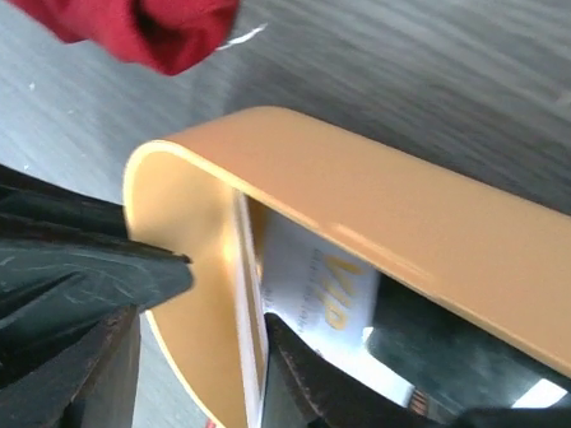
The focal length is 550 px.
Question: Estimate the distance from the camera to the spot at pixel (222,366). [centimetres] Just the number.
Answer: 19.5

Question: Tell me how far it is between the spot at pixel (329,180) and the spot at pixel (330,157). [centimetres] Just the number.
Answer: 0.9

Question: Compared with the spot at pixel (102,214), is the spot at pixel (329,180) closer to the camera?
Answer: Yes

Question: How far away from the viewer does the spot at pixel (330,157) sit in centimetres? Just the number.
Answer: 13.5

